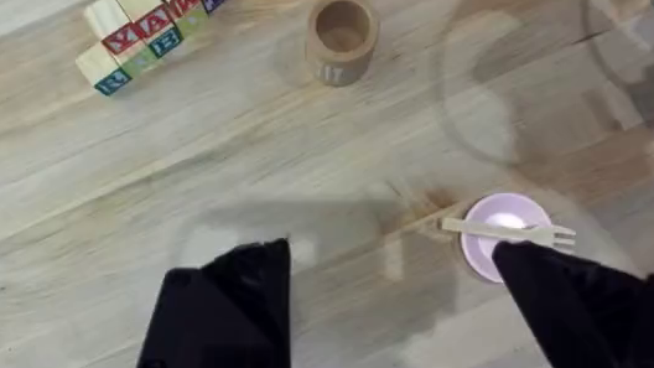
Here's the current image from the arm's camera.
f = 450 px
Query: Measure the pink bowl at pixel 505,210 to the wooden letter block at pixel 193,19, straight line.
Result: 32.9cm.
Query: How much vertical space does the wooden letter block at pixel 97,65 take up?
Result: 3.1cm.
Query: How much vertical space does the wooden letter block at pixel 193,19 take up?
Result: 2.5cm.
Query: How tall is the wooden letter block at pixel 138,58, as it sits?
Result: 3.0cm.
